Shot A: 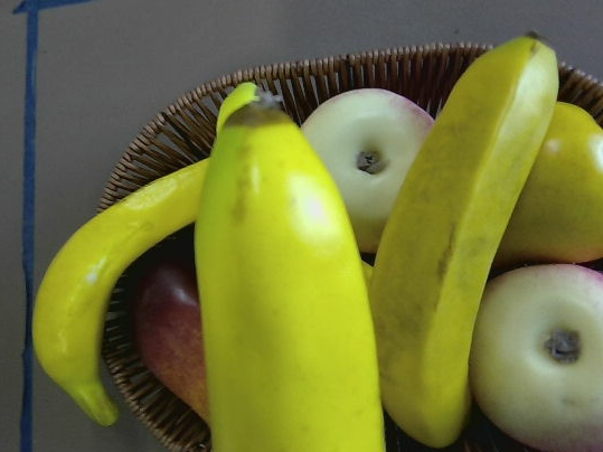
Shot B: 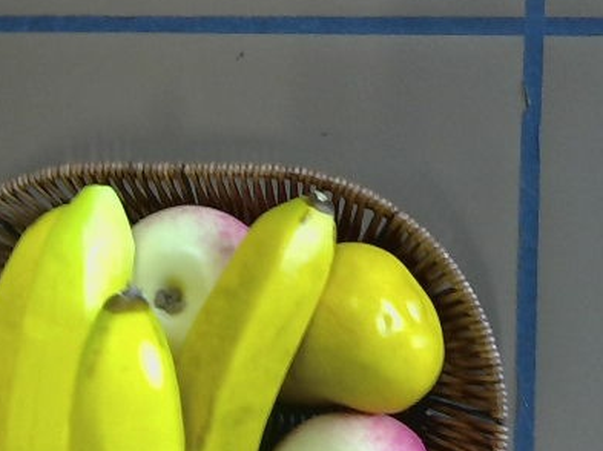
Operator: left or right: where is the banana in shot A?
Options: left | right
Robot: right
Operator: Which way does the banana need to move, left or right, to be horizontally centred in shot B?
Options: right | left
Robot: right
